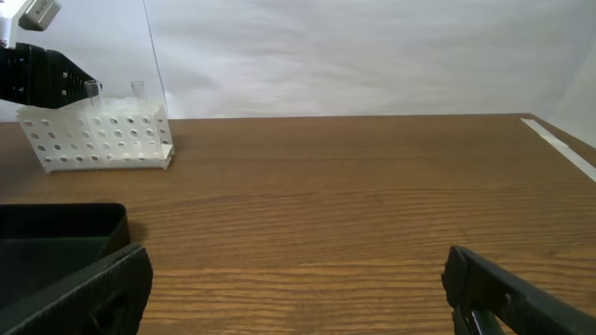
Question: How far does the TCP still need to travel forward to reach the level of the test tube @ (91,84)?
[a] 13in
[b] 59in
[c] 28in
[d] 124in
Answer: a

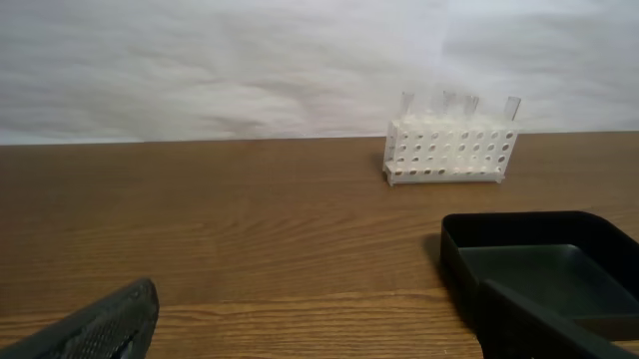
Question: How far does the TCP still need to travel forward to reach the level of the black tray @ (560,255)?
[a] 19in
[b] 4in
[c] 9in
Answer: c

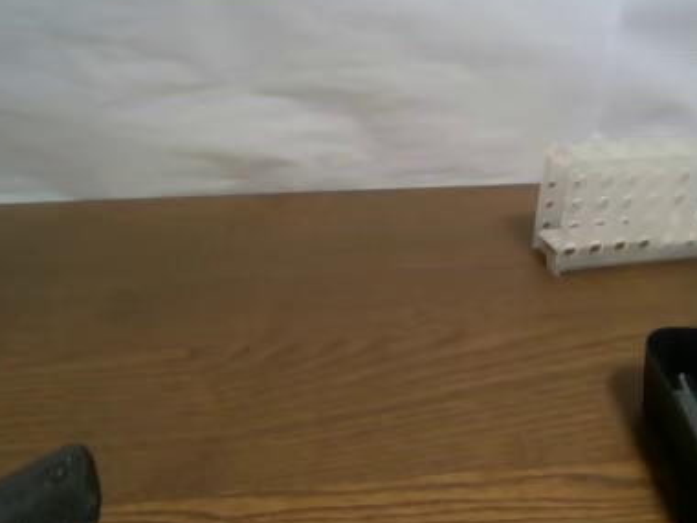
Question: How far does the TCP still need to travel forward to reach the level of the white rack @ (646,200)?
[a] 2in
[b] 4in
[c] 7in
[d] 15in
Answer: d

